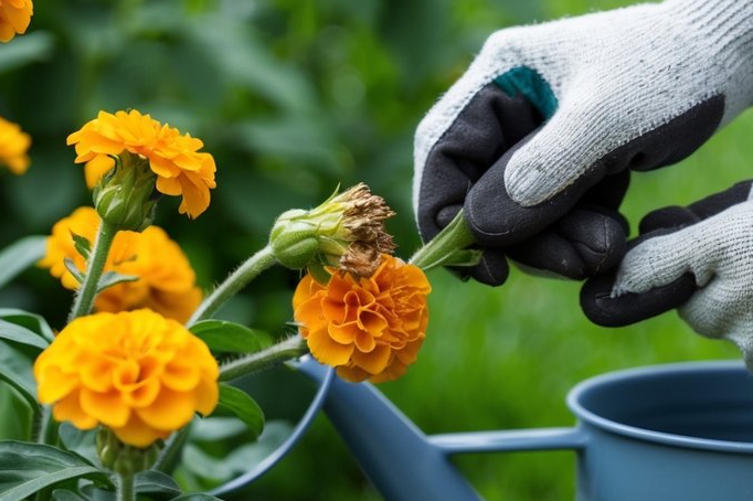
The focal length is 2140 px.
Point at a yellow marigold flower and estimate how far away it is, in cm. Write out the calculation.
Pixel: (128, 375)
Edges: (32, 370), (218, 382)
Span in the image = √((218 - 32)² + (382 - 370)²) = 186 px
Physical span ≈ 6.7 cm
Depth = focal length · physical span / span in the image = 2140 · 6.7 / 186 = 77.1 cm
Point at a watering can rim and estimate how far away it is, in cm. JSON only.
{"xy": [740, 445], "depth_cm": 90.3}
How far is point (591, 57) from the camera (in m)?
0.97
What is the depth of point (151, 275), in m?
0.94
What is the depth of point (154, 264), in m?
0.95
